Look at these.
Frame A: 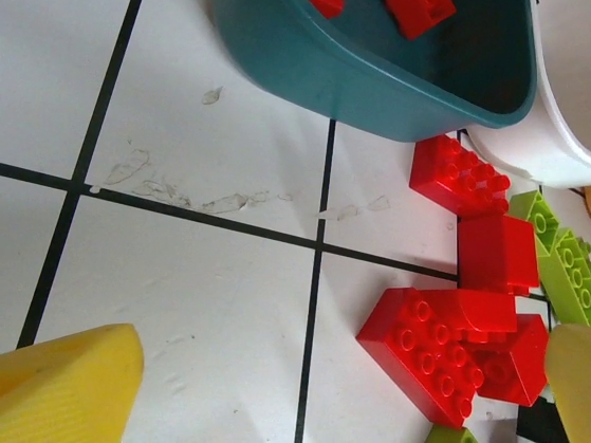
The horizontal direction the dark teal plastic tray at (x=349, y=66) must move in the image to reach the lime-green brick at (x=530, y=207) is right.
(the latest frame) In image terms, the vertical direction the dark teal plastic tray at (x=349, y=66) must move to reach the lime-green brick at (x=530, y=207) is down.
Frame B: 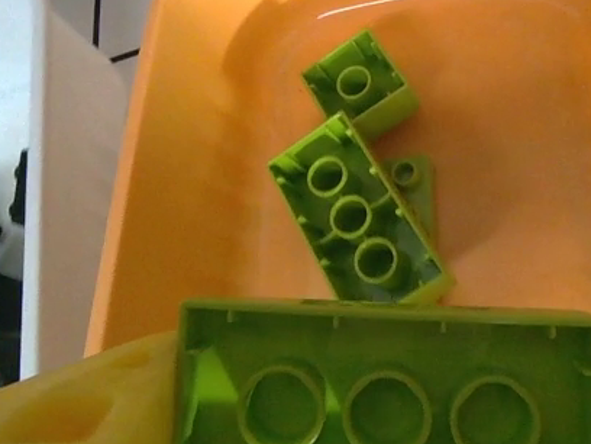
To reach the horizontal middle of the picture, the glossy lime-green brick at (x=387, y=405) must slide left.
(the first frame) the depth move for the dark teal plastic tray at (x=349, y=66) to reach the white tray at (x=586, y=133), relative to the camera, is farther
